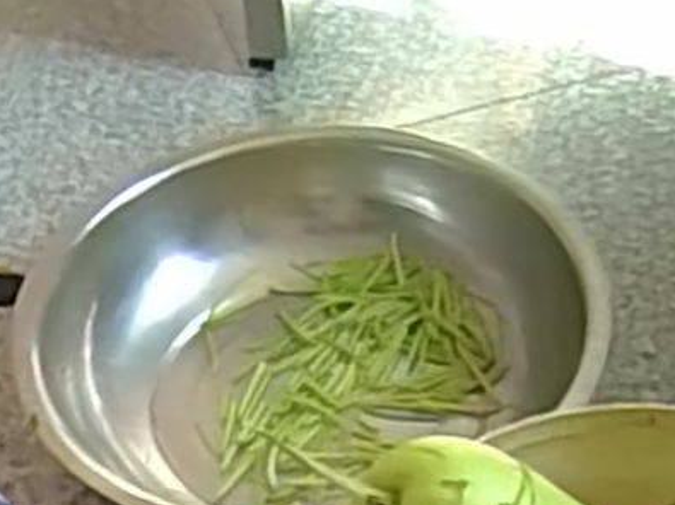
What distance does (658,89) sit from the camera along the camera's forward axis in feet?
3.88

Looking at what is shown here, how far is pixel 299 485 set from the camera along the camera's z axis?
84.0 centimetres

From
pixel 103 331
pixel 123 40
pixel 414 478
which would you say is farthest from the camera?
pixel 123 40

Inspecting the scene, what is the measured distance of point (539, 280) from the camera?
0.90 metres

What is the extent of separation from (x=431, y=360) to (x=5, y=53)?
1.931 ft

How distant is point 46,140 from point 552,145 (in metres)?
0.45

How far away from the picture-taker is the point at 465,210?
0.93 meters

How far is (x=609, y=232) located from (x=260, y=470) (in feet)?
1.17

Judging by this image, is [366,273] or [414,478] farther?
[366,273]

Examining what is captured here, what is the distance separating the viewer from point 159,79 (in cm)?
121.1

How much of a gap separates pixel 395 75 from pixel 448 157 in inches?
10.84

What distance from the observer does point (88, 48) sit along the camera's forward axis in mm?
1260

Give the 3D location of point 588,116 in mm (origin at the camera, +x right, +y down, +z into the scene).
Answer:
(227, -123, 1147)

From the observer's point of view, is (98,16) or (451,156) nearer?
(451,156)

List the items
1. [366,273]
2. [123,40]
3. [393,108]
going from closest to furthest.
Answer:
[366,273]
[393,108]
[123,40]

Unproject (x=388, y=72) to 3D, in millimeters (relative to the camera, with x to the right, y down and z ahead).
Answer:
(49, -173, 1225)

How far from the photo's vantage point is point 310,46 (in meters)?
1.25

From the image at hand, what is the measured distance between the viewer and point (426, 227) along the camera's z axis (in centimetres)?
94.2

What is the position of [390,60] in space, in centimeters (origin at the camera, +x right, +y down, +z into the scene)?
(5.2, -18.7, 124.1)

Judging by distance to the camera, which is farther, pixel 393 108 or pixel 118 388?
pixel 393 108

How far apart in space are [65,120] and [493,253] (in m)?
0.46

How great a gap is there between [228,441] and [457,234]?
220mm

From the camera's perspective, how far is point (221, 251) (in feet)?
3.17
